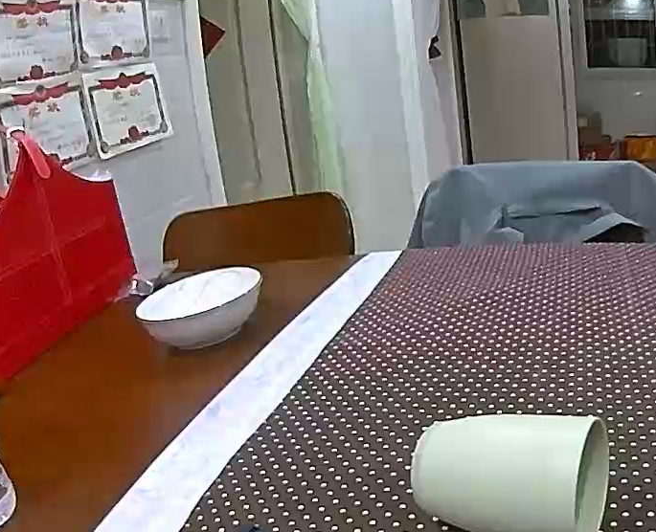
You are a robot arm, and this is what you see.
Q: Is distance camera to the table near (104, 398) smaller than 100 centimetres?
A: yes
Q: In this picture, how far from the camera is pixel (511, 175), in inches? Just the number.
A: 43.2
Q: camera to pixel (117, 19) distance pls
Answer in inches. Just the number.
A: 52.2
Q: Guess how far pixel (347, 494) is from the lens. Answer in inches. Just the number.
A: 15.4
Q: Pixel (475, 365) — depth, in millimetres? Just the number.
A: 530
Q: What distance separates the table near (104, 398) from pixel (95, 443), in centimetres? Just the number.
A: 10.2
